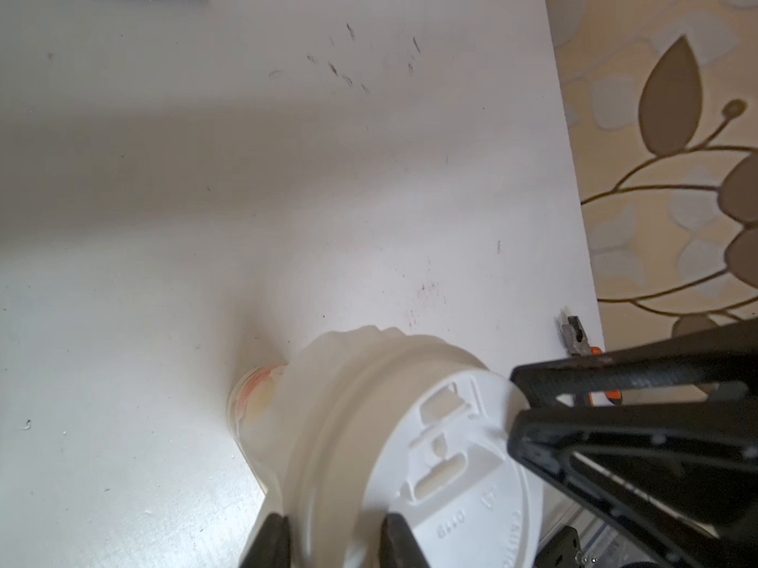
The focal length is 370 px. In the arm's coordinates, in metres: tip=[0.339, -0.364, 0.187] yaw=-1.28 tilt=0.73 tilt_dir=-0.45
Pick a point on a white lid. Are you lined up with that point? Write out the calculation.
White lid: at (414, 420)
Going straight down, the gripper lands at: (335, 533)
Offset right in the picture ≈ 0.017 m
Offset up in the picture ≈ 0.027 m
Picture right, in the arm's axes = (cos(yaw), sin(yaw)) = (cos(-1.28), sin(-1.28)) = (0.287, -0.958)
Picture up, in the arm's axes = (-sin(yaw), cos(yaw)) = (0.958, 0.287)
Move = offset right × picture right + offset up × picture up = 0.017 × (0.287, -0.958) + 0.027 × (0.958, 0.287) = (0.031, -0.009) m
New position = tip + move = (0.339, -0.364) + (0.031, -0.009) = (0.370, -0.373) m
Length of the move = √(0.031² + (-0.009)²) = 0.032 m
Lined up (within 0.02 m)? 0.032 ≥ 0.02, so no
